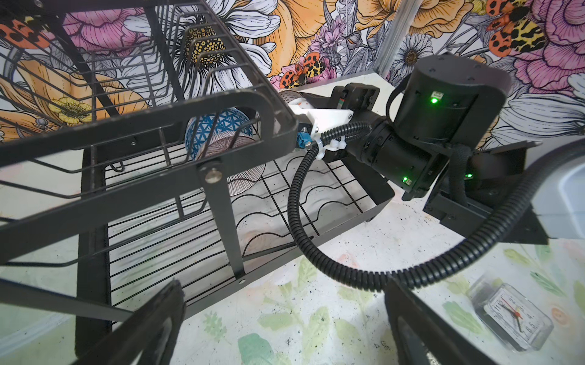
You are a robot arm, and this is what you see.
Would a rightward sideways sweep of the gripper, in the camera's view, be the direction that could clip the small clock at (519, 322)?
Yes
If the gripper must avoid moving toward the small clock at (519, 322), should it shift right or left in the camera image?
Left
